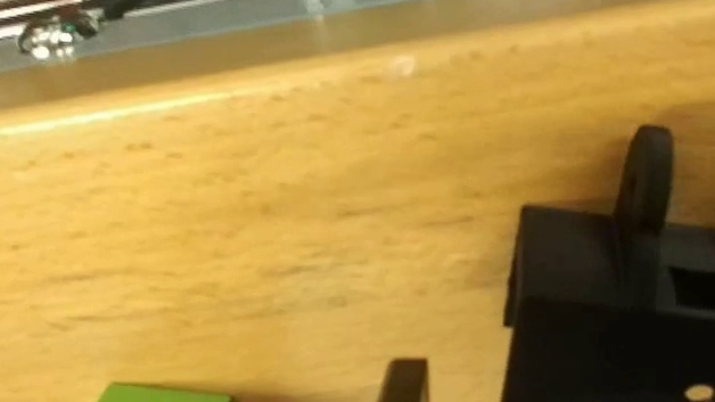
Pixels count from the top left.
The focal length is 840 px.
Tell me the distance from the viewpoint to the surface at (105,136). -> Seen from the camera, the surface at (105,136) lies at a depth of 188 mm.
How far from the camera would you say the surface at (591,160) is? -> The z-distance from the camera to the surface at (591,160) is 169 mm.
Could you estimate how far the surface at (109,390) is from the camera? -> Measured from the camera, the surface at (109,390) is 220 mm away.
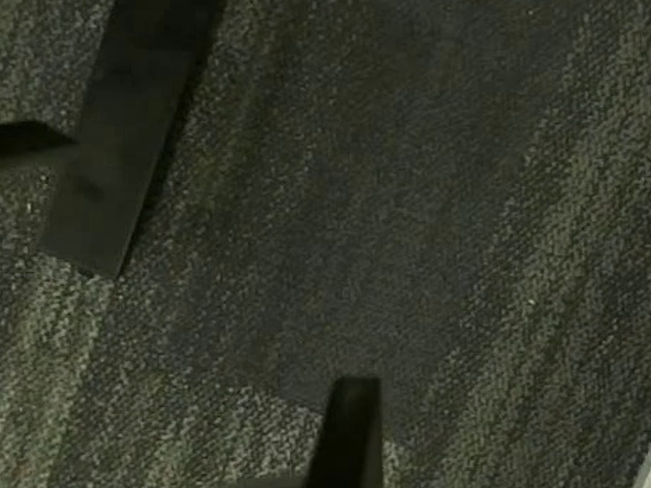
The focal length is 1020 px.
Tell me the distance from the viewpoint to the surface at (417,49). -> Seen from the camera, the surface at (417,49) lies at a depth of 839 mm.
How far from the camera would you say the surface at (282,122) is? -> The z-distance from the camera to the surface at (282,122) is 866 mm.
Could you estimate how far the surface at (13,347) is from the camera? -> Measured from the camera, the surface at (13,347) is 938 mm away.
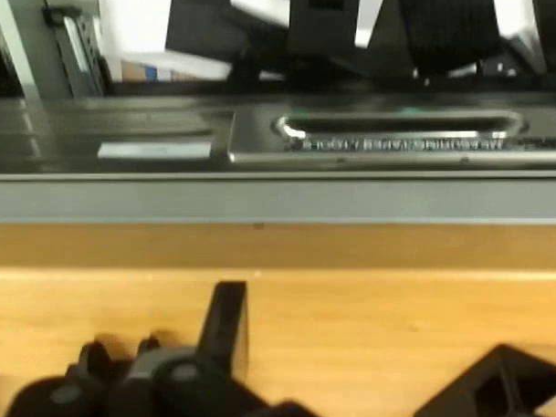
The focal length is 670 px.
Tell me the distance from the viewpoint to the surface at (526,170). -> Seen from the camera, the surface at (526,170) lies at a depth of 371 mm.
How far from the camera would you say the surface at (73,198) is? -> The z-distance from the camera to the surface at (73,198) is 372 mm.
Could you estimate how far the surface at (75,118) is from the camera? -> Measured from the camera, the surface at (75,118) is 441 mm away.
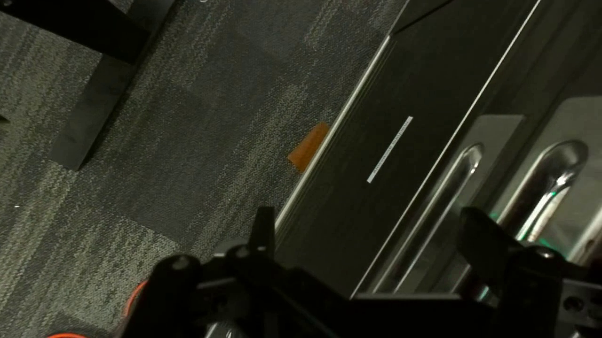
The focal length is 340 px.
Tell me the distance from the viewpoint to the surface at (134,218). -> Seen from the camera, the surface at (134,218) lies at a depth of 865 mm.
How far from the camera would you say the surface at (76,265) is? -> The z-distance from the camera to the surface at (76,265) is 866 mm.
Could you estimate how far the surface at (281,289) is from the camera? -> Measured from the camera, the surface at (281,289) is 89 mm away.
